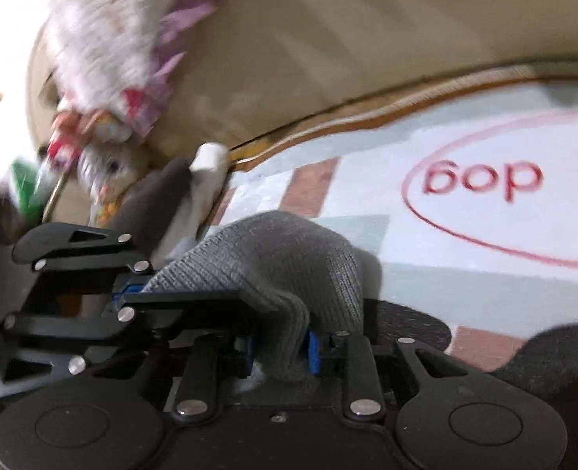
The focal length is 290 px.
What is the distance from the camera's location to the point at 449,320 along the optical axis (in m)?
0.129

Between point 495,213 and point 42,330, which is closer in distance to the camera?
point 42,330

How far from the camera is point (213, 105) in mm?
451

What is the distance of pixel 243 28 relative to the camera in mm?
270

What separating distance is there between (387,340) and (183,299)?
10.6 centimetres

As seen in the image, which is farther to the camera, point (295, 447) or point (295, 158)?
point (295, 158)

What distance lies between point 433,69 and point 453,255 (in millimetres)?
181

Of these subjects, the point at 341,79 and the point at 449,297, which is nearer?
the point at 449,297

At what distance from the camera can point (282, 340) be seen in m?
0.125

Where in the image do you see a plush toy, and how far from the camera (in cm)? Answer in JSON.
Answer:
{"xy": [105, 167], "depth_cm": 64.4}

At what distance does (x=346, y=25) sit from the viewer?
22.0 cm

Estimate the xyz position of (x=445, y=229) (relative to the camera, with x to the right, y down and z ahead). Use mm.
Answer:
(97, -5, 163)

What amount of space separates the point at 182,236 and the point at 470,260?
400 millimetres

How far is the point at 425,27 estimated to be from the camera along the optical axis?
0.179m

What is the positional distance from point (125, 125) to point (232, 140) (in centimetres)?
30.5

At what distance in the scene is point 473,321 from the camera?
0.119m

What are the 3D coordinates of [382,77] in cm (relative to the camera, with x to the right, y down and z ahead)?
(9.7, -16.2, 25.7)

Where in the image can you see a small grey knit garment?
(282,254)

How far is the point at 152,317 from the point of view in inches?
3.82
